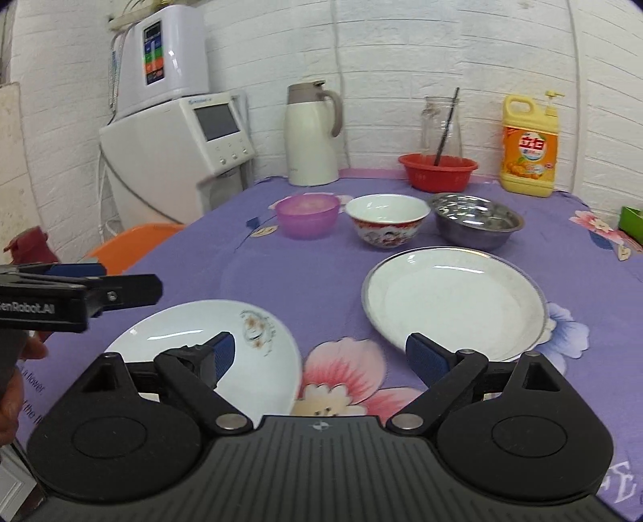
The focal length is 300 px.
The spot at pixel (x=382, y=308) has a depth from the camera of 0.27m.
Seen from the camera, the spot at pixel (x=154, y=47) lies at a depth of 0.55m.
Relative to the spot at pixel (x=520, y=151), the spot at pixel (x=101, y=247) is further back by 0.13m.
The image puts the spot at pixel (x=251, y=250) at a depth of 0.43m.
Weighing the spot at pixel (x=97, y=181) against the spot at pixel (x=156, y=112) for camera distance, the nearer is the spot at pixel (x=156, y=112).
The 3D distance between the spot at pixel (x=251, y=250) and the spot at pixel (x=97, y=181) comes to 0.82m.
